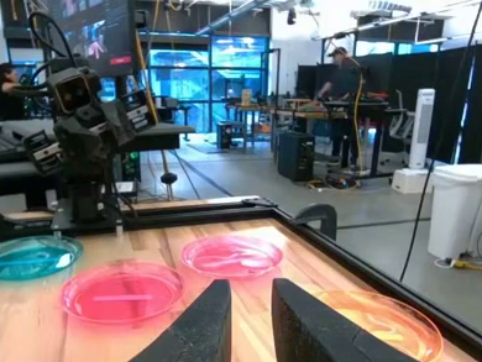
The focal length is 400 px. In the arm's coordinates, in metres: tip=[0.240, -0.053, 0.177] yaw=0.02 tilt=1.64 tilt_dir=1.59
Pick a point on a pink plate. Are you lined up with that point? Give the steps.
Pink plate: at (125, 290)
Spot straight below the gripper: below the image
Gap right in the image ~ -0.129 m
Gap up in the image ~ 0.378 m
Image right, in the arm's axes = (cos(yaw), sin(yaw)) = (cos(0.02), sin(0.02)) = (1.000, 0.020)
Image up, in the arm's axes = (-sin(yaw), cos(yaw)) = (-0.020, 1.000)
Move = gap right * image right + gap up * image up = -0.129 * (1.000, 0.020) + 0.378 * (-0.020, 1.000) = (-0.137, 0.375) m
Target = tip + move = (0.240, -0.053) + (-0.137, 0.375) = (0.103, 0.322) m
Distance to move = sqrt((-0.137)**2 + 0.375**2) = 0.399 m
Lined up (within 0.02 m)? 0.399 >= 0.02, so no
